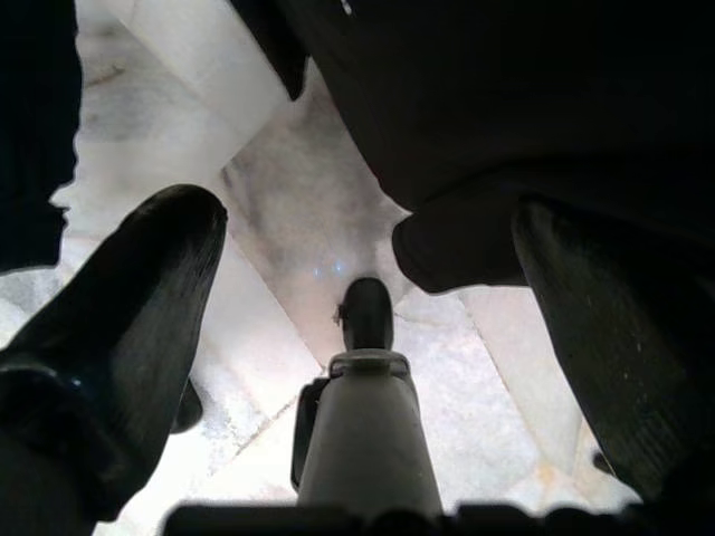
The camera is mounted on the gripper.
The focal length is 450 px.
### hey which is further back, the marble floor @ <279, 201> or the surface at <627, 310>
the marble floor @ <279, 201>

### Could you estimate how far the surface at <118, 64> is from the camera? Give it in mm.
approx. 601 mm

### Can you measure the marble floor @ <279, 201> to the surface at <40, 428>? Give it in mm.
approx. 568 mm

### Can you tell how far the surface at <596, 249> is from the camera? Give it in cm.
approx. 7 cm

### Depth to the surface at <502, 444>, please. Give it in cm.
approx. 65 cm

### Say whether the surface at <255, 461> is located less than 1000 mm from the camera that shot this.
yes

